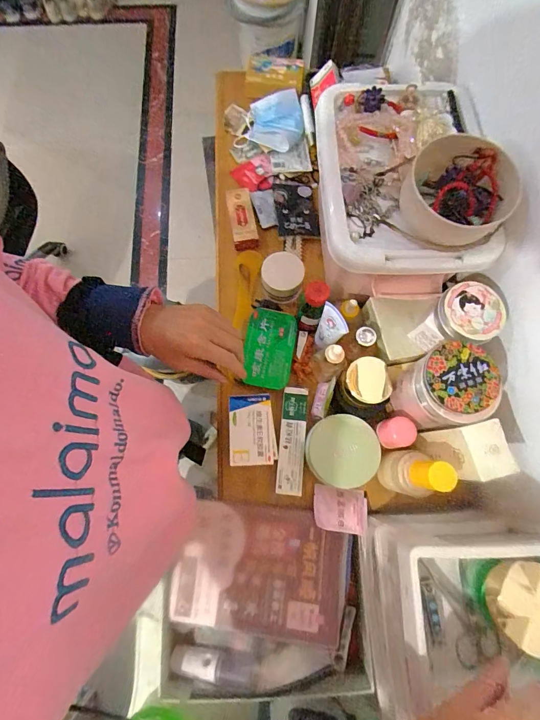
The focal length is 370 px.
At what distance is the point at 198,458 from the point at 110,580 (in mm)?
221

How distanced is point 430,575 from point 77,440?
1.044 ft

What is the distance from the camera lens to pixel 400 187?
426mm

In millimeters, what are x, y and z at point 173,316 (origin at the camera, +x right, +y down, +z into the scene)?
(-103, -46, 386)

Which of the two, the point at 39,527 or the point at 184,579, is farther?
the point at 184,579

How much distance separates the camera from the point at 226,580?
1.503ft

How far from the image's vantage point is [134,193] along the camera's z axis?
1755 millimetres

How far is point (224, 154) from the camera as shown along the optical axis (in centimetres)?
63.3

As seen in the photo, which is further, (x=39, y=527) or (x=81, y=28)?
(x=81, y=28)

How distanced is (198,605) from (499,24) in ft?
2.66

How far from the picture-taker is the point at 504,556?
11.94 inches

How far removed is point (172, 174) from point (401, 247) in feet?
5.47

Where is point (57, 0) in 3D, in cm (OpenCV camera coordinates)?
(-100.8, -170.2, 166.7)

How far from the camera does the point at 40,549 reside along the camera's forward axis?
0.677 feet

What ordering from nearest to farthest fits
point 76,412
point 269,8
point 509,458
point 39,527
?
point 39,527, point 76,412, point 509,458, point 269,8

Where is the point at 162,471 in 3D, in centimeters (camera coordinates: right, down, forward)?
(-10.0, 10.3, 34.2)

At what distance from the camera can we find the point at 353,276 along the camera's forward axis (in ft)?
1.56

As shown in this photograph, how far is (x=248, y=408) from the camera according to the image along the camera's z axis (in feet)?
1.52

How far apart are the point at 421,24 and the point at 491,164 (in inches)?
15.92

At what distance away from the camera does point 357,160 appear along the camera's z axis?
43.0cm

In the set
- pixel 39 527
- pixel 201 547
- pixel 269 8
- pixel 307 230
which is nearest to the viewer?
pixel 39 527

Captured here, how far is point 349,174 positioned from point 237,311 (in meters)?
0.24

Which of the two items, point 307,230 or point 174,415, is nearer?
point 174,415
